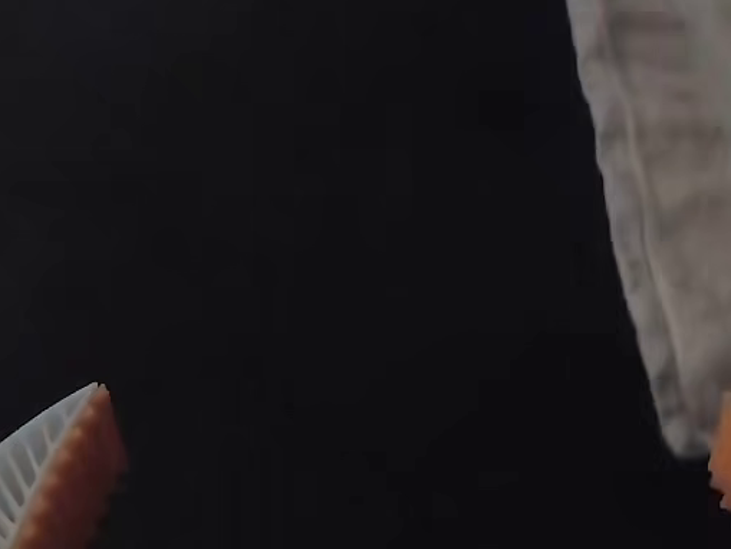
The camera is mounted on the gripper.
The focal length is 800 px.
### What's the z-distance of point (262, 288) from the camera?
0.286 m.

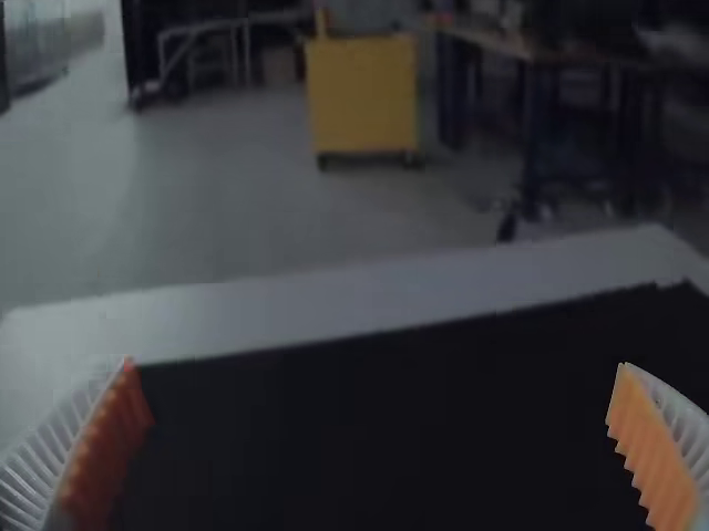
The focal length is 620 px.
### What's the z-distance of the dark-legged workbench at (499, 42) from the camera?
3.088 m.

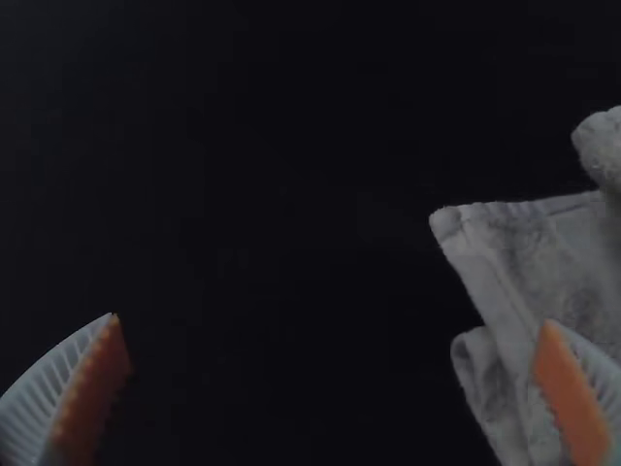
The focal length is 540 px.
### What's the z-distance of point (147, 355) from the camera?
0.184 m.

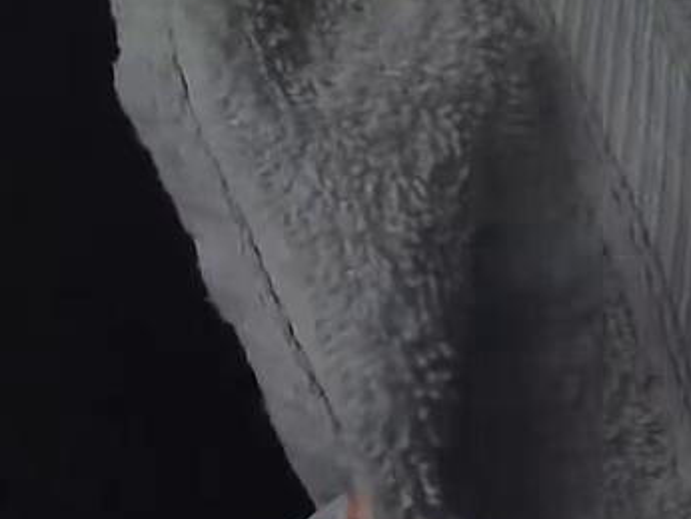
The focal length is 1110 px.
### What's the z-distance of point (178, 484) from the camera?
0.129 m.

